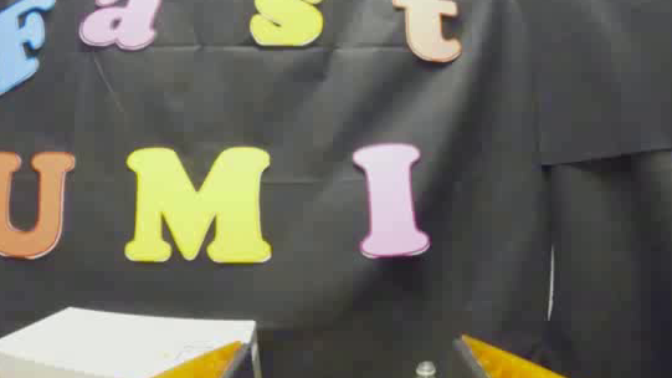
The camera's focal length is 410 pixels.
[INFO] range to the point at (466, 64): 40.3 in
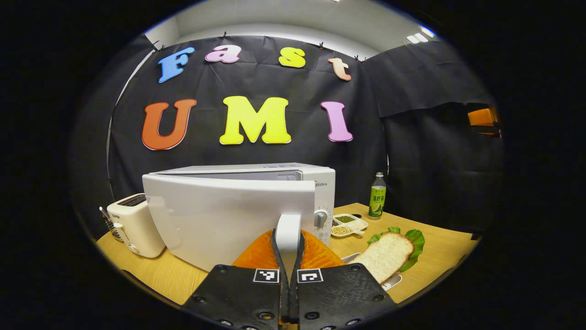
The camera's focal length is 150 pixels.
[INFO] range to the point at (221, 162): 25.2 in
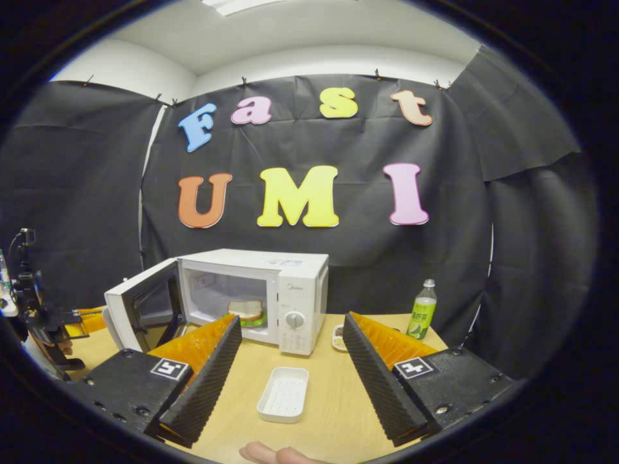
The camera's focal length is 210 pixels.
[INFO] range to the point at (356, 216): 33.2 in
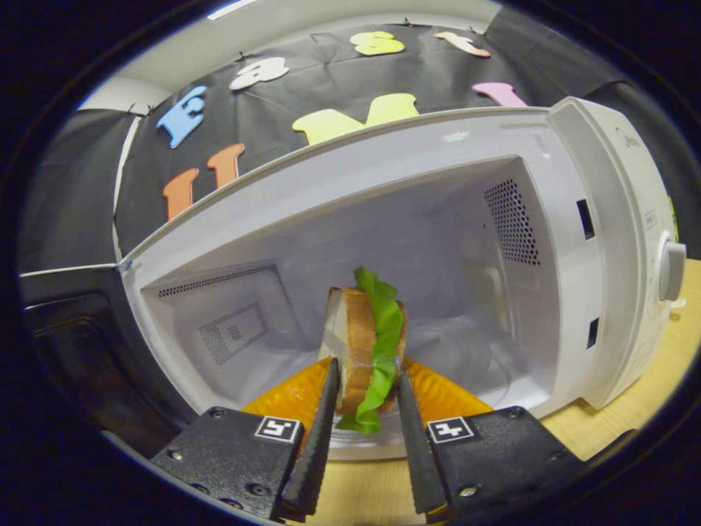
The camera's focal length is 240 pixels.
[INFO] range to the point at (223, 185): 20.7 in
